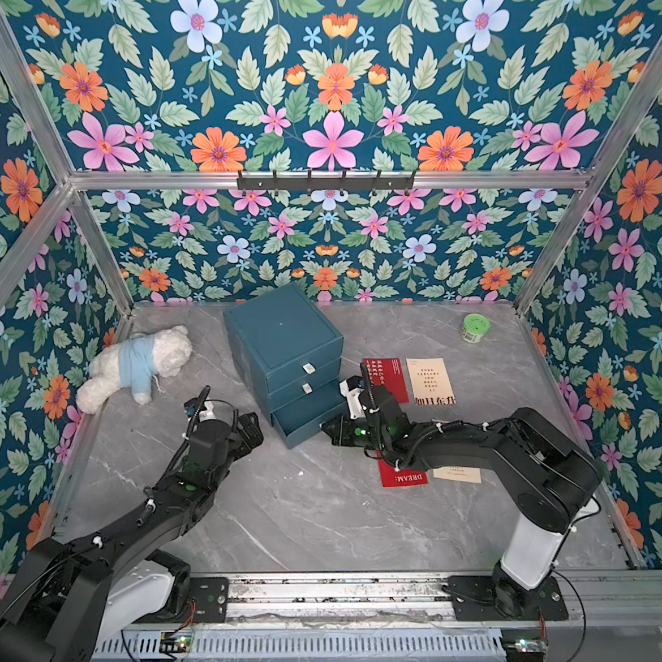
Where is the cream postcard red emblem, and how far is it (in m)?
(444, 471), 0.903 m
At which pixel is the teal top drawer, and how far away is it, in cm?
(330, 368), 90.2 cm
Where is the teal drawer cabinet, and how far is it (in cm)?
(293, 352), 83.1 cm
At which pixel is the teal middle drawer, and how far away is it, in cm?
(302, 394), 92.2 cm
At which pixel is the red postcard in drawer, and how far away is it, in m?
(390, 476), 0.900 m
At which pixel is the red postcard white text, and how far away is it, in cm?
(387, 372), 107.3 cm
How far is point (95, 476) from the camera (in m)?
0.90
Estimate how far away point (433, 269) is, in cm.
117.7
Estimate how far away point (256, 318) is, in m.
0.90
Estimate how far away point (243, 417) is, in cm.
80.2
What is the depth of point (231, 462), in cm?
76.7
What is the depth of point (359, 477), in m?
0.90
